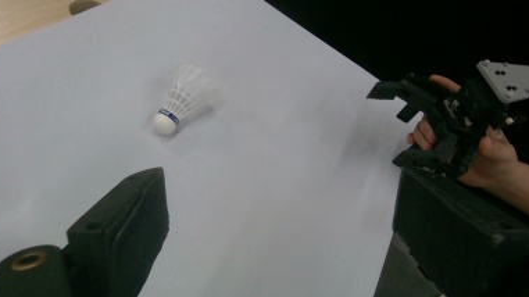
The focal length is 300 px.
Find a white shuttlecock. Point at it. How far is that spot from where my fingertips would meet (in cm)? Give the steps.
Where the fingertips would meet: at (277, 186), depth ≈ 11.4 cm
White shuttlecock: at (183, 97), depth ≈ 33.4 cm
Forward = object depth − fingertip depth = 33.4 − 11.4 = 22.0 cm
Right of the fingertips ≈ -8.5 cm
Down from the fingertips ≈ -8.4 cm
Distance = √(forward² + right² + down²) = √(22.0² + (-8.5)² + (-8.4)²) = 25.0 cm
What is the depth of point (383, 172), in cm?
43.5
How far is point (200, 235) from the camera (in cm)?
30.4
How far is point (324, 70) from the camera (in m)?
0.500
